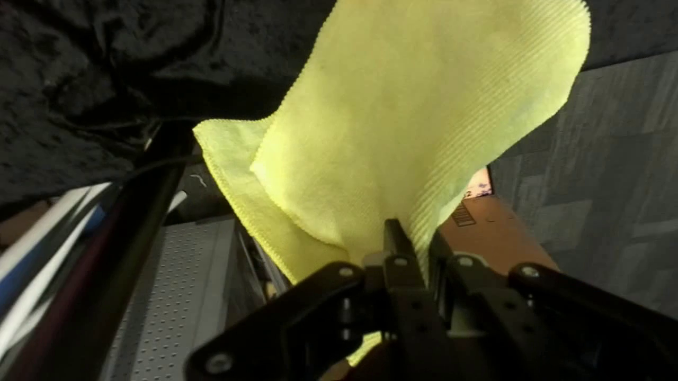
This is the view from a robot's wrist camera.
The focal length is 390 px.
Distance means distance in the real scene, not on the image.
Prompt: Calculate the distance from the point at [121, 287] to the point at [448, 321].
Response: Approximately 5.3 inches

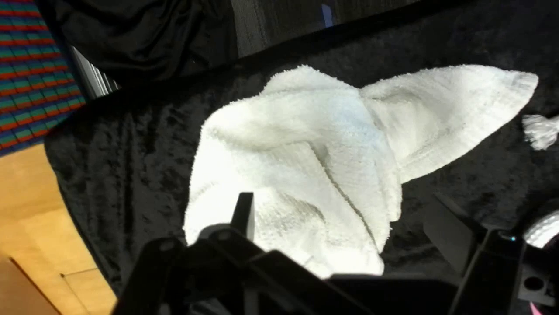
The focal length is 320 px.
Prompt: Calculate the distance from the point at [247, 234] to the point at [325, 29].
Response: Approximately 7.4 inches

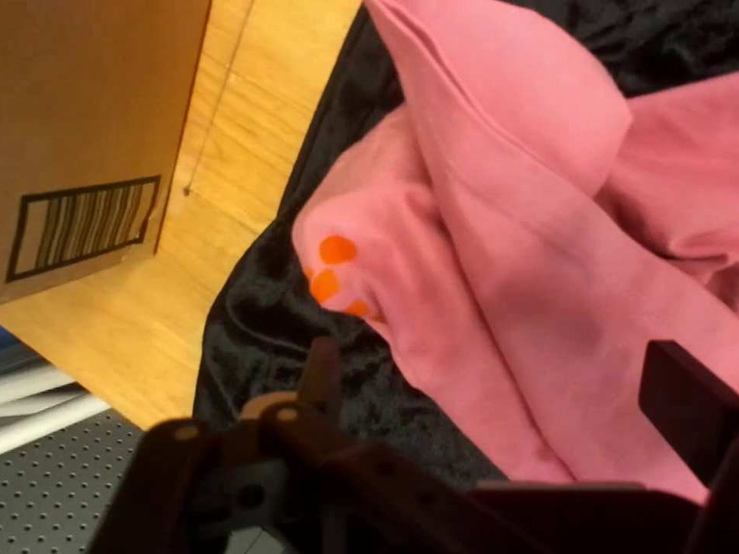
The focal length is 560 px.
Prompt: Calculate the distance from the point at [440, 435] to the point at [323, 147].
Response: Approximately 5.6 inches

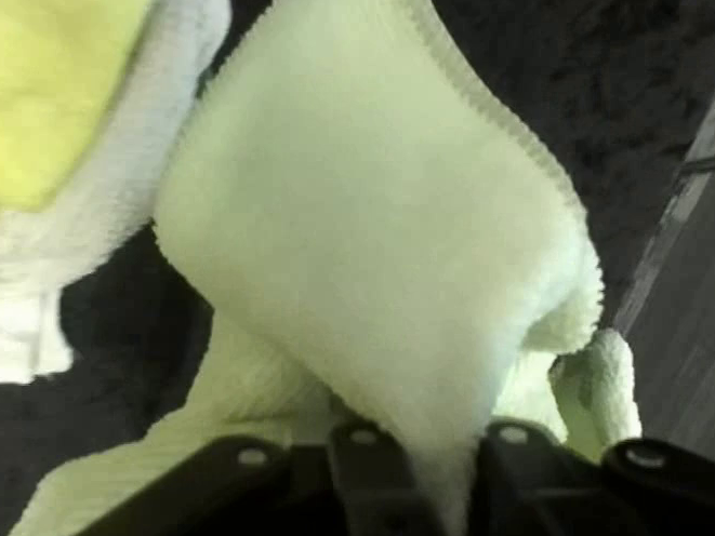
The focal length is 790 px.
Prompt: Calculate the distance from the point at [61, 106] to the point at [56, 159].
Response: Approximately 0.6 inches

